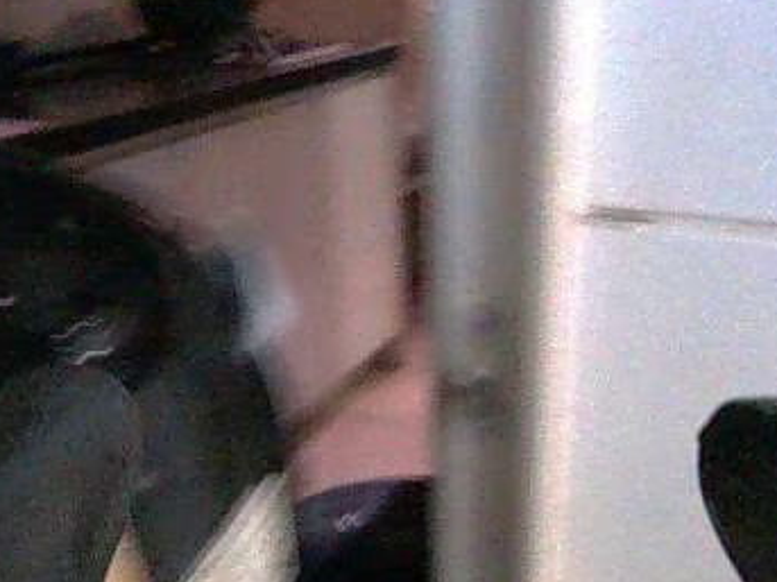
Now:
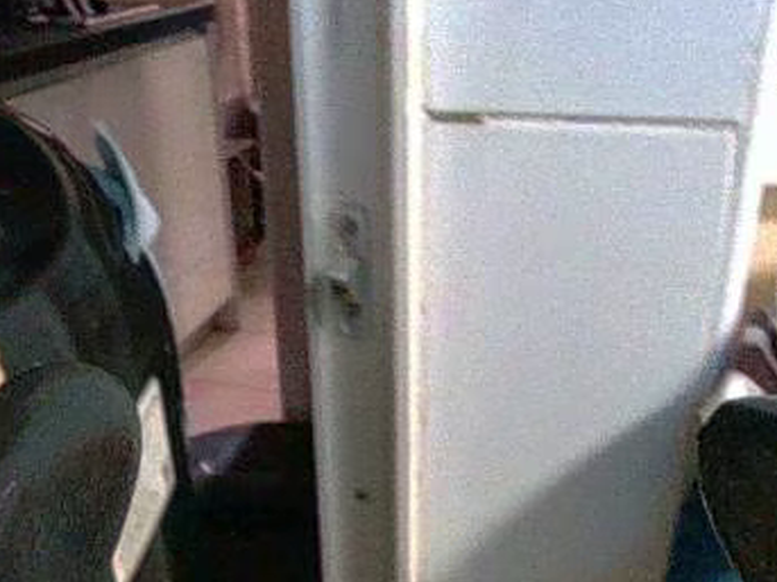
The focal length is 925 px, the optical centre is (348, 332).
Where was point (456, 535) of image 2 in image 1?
out of view
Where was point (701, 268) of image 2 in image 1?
out of view
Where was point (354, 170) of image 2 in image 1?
[498, 267]
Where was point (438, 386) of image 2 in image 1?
[577, 495]
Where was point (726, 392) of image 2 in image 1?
out of view
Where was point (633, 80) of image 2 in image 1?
out of view
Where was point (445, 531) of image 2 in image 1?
out of view
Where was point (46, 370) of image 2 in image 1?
on the gripper
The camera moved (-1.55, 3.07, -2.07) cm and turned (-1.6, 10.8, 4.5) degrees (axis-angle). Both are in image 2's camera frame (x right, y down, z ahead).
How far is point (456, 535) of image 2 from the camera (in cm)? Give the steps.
In image 1: out of view, so can't triangulate
Depth by eye ≈ 49.5 cm
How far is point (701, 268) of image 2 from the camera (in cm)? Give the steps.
In image 1: out of view, so can't triangulate
Depth by eye ≈ 39.3 cm
